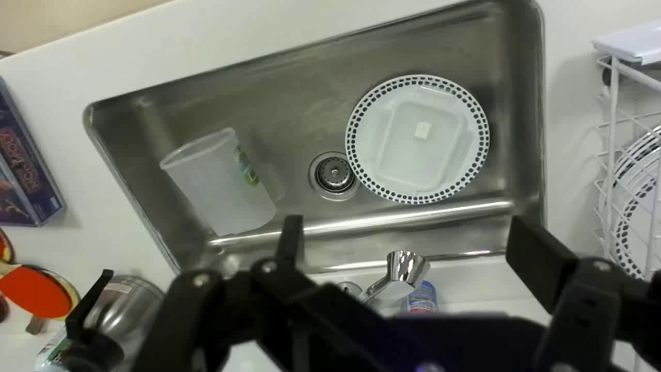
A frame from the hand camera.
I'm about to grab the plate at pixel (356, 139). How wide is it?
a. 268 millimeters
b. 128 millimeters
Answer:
a. 268 millimeters
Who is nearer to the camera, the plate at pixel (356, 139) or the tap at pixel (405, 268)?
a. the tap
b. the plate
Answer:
a. the tap
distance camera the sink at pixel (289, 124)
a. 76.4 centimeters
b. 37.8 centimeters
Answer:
a. 76.4 centimeters
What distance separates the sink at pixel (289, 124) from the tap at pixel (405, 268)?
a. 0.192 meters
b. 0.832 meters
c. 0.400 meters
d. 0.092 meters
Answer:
c. 0.400 meters
